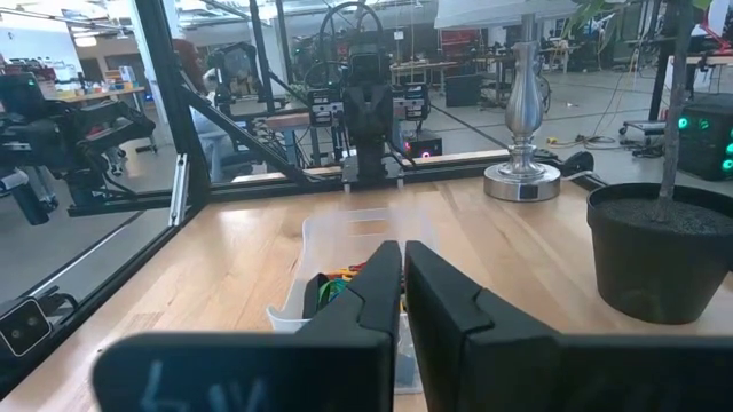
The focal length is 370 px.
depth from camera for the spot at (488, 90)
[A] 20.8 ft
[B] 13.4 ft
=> B
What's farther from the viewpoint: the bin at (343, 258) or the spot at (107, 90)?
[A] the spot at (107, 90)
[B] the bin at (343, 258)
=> A
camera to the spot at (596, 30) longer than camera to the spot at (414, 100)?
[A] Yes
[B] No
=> A
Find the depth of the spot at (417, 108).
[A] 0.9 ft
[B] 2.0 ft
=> B
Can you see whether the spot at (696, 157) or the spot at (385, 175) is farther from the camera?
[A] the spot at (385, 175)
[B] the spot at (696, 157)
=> B
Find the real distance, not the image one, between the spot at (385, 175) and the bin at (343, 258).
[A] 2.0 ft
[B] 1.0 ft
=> B
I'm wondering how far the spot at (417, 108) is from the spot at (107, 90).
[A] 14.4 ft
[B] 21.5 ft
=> A
